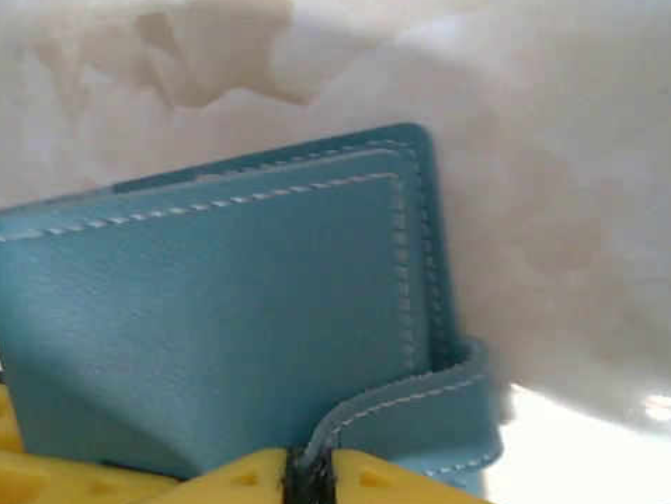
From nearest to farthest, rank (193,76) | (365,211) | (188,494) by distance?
(188,494) < (365,211) < (193,76)

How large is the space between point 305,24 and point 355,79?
0.57 inches

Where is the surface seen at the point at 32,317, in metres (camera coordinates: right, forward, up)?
(-0.056, 0.098, -0.012)

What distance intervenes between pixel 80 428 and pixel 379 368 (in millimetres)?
56

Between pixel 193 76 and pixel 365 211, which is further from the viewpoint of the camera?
pixel 193 76

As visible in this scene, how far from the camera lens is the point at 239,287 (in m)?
0.092

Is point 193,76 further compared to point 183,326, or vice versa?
point 193,76

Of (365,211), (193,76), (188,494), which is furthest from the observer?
(193,76)

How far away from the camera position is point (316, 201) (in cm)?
9.2

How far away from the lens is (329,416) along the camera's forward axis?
93 millimetres

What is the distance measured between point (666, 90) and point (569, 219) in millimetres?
23

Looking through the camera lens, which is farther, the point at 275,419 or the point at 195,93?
the point at 195,93

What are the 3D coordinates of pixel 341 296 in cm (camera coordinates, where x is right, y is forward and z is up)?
(0.1, 9.3, -0.8)

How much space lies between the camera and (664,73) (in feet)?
0.272

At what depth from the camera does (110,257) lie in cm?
9.2

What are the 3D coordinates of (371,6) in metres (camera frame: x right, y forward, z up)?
(0.006, 0.099, 0.043)

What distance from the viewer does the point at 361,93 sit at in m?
0.104

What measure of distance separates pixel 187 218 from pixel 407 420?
5.0 cm

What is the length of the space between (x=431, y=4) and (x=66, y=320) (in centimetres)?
8.4

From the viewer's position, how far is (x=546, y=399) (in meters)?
0.105

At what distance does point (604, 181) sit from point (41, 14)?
0.435 feet

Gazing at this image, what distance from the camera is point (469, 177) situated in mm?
99

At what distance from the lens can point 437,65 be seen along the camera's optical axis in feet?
0.317
